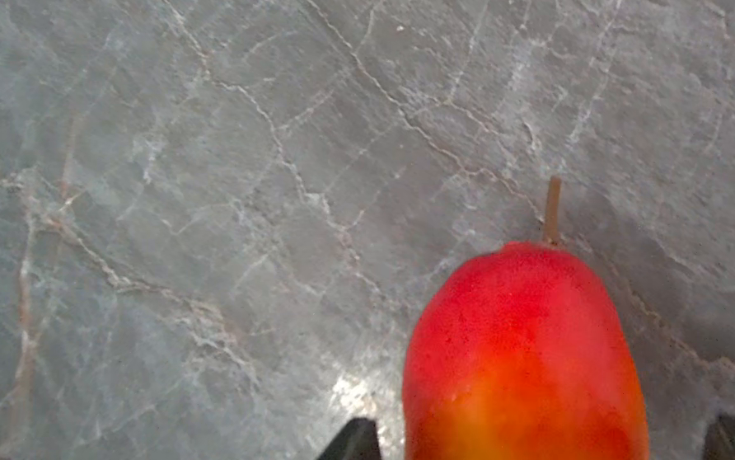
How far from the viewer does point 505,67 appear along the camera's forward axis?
0.140 metres

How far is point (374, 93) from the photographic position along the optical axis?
15.2cm

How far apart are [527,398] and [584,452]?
0.012m

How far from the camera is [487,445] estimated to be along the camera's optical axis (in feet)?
0.311

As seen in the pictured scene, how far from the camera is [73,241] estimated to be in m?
0.182

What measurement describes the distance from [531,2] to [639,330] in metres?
0.084

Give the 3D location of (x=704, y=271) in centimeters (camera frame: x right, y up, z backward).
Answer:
(8.1, -1.1, -12.0)

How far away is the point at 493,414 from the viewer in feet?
0.311

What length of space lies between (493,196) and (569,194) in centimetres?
1.9

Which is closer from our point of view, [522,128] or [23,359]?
[522,128]

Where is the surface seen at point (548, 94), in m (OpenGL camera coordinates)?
(0.047, 0.033, -0.135)

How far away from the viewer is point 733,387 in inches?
4.63

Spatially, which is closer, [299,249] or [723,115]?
[723,115]

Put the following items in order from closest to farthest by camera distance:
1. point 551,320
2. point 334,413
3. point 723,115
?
1. point 551,320
2. point 723,115
3. point 334,413

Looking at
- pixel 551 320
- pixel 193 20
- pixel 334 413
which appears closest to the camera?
pixel 551 320

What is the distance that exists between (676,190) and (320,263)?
93mm

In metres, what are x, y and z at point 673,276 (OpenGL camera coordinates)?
(0.074, -0.012, -0.123)

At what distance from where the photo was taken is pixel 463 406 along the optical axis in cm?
9.8

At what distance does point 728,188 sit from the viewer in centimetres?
11.9

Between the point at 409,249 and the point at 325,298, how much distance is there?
0.080 ft

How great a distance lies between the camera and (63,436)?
0.586 ft

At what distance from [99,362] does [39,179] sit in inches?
2.03

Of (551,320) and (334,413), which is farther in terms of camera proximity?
(334,413)
